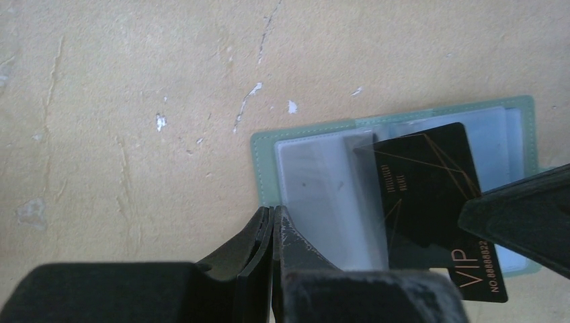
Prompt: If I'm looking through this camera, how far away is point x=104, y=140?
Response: About 15.3 centimetres

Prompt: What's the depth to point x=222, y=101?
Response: About 15.5 centimetres

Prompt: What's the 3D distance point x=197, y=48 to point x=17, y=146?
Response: About 10.8 centimetres

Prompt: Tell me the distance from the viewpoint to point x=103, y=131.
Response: About 15.3 centimetres

